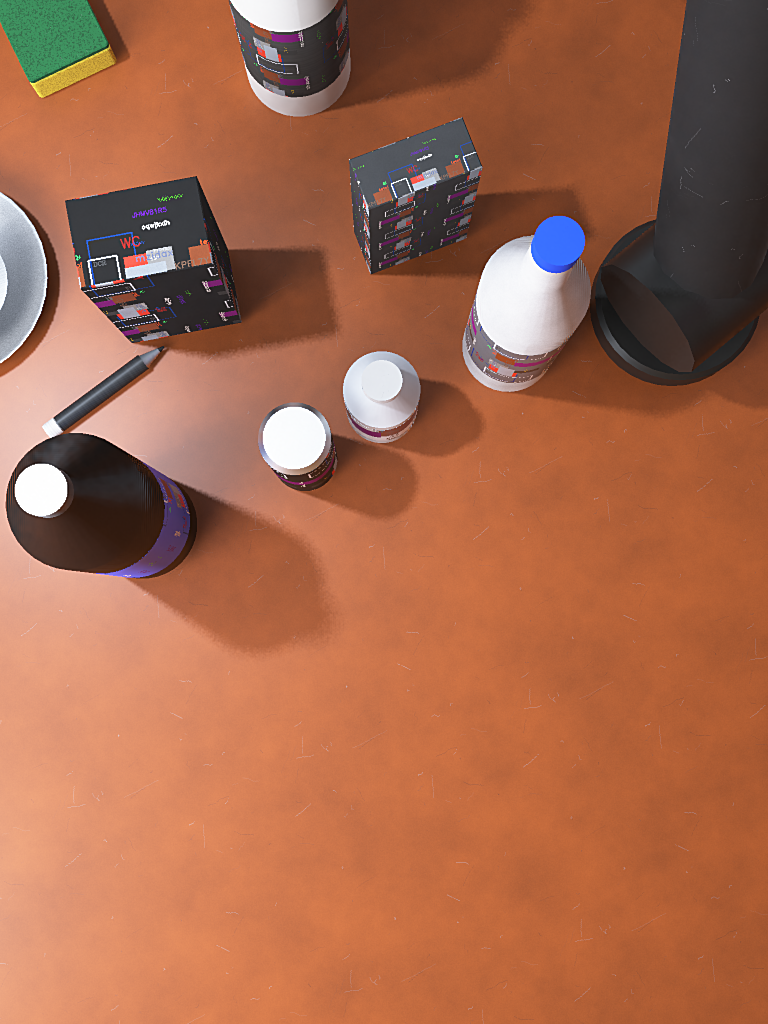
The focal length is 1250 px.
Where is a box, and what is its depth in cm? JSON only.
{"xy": [154, 259], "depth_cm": 86.0}
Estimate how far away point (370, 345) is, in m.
1.037
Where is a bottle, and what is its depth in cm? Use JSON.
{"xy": [527, 306], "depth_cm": 81.5}
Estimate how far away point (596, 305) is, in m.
1.009
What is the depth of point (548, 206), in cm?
104.7
